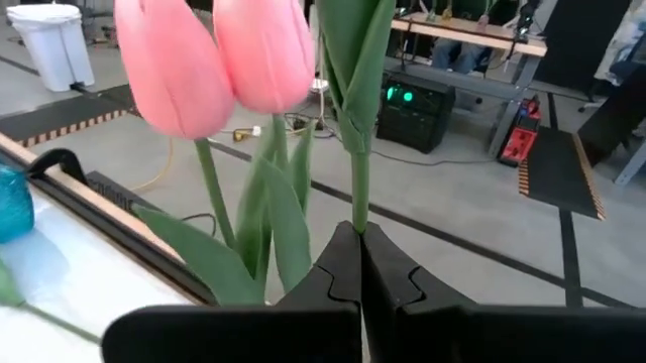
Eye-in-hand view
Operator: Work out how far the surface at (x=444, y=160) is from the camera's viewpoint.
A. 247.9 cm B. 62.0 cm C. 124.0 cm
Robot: A.
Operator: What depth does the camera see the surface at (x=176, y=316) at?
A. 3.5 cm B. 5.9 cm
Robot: A.
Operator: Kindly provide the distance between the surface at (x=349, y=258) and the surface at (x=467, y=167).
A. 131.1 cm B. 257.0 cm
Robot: B.
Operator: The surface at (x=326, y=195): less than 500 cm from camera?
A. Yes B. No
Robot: A.
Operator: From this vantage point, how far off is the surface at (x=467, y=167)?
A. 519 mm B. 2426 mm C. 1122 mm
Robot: B.
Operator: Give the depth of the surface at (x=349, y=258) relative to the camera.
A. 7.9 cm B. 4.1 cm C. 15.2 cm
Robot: A.
